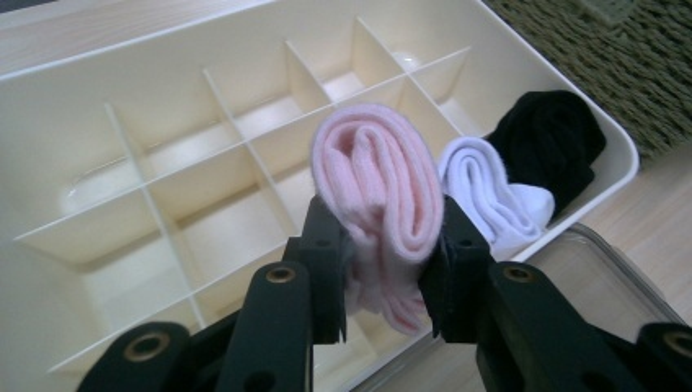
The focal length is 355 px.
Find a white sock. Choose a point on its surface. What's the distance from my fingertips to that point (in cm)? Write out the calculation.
Where the fingertips would meet: pixel (376, 219), depth: about 11.4 cm
White sock: pixel (483, 190), depth: about 17.3 cm
Forward = object depth - fingertip depth = 17.3 - 11.4 = 5.9 cm
Right of the fingertips: about 5.8 cm
Down from the fingertips: about -1.0 cm
Straight-line distance = sqrt(forward^2 + right^2 + down^2) = sqrt(5.9^2 + 5.8^2 + (-1.0)^2) = 8.3 cm
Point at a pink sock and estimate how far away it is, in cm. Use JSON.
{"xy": [384, 196], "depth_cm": 8.7}
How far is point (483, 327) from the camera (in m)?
0.073
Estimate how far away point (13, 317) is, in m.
0.136
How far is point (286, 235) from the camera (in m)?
0.222
